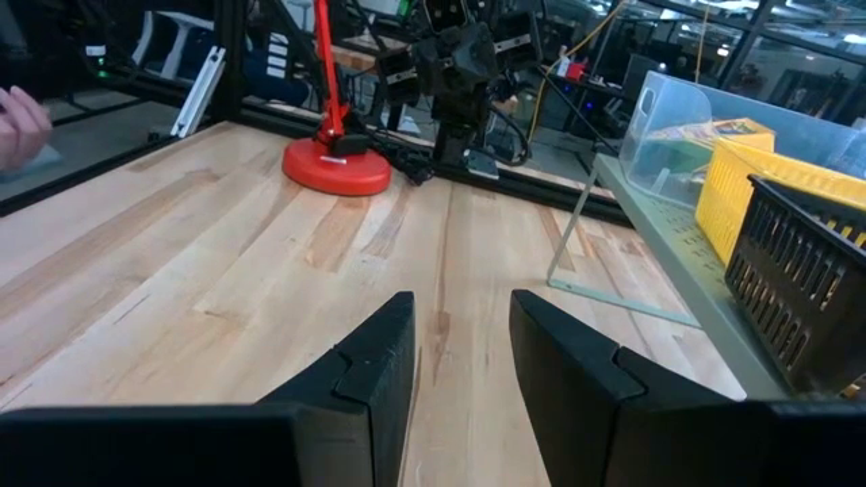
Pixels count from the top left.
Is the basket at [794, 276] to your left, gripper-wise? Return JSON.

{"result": false}

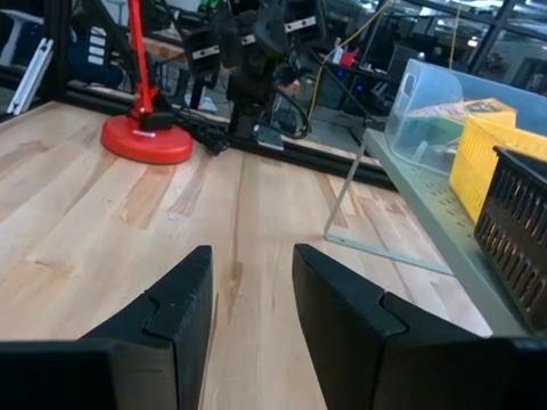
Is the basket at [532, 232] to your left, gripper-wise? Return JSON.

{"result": false}

